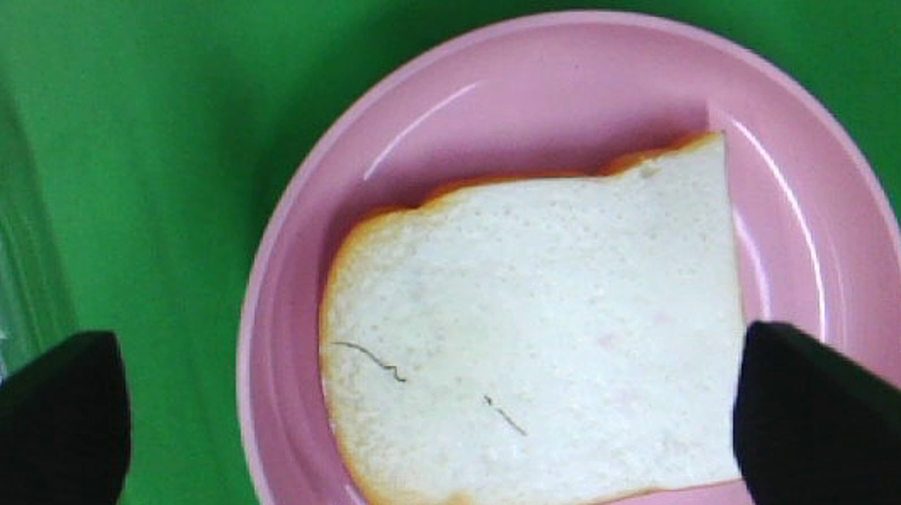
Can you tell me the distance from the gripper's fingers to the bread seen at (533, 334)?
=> 13.5 cm.
